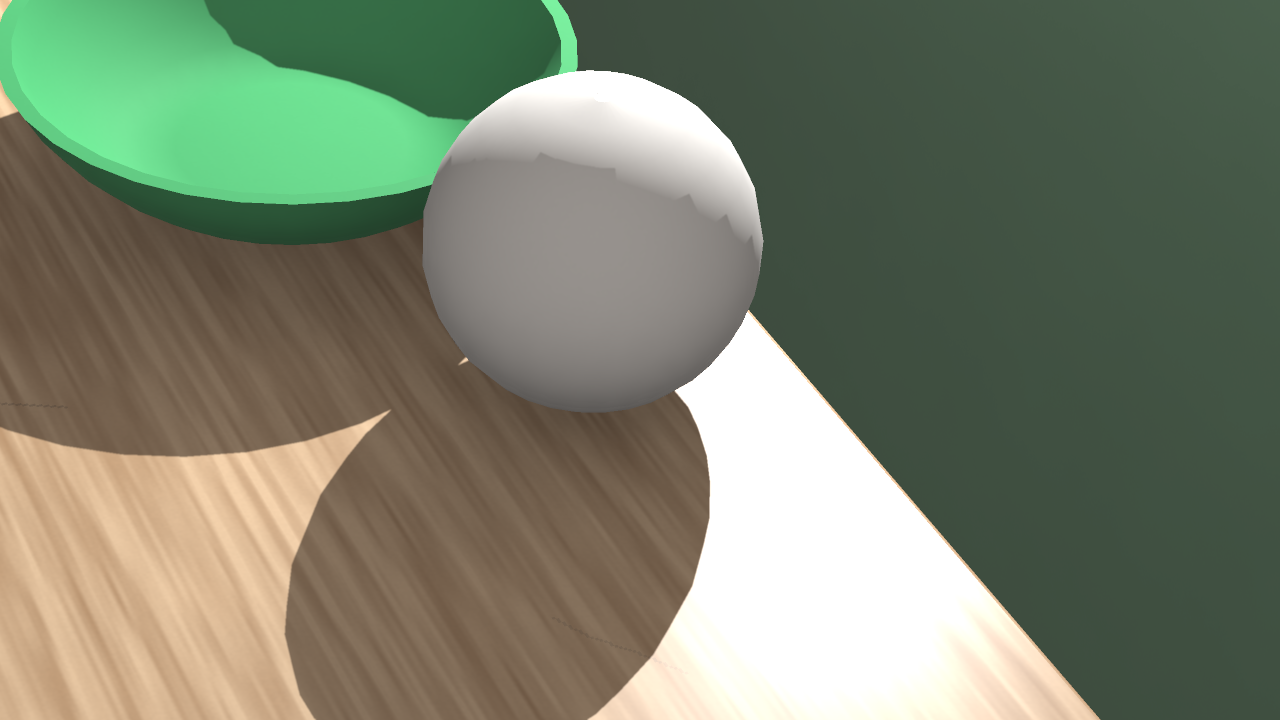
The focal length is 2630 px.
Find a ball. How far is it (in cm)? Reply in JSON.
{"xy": [592, 241], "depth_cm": 41.0}
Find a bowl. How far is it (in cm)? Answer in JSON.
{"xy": [271, 101], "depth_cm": 51.1}
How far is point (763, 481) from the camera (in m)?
0.437
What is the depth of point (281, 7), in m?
0.525
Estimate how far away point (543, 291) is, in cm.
41.3
